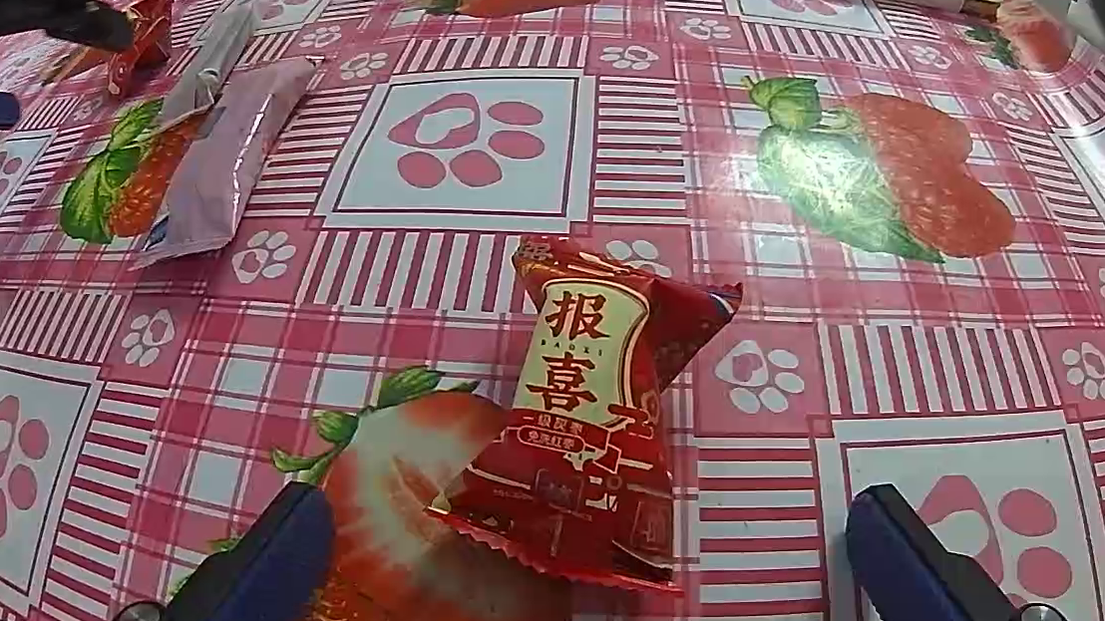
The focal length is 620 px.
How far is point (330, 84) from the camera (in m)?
0.192
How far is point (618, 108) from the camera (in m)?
0.176
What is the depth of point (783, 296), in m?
0.137
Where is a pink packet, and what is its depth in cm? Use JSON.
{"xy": [206, 199], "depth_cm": 13.9}
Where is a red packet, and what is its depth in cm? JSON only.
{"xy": [571, 491], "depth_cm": 9.3}
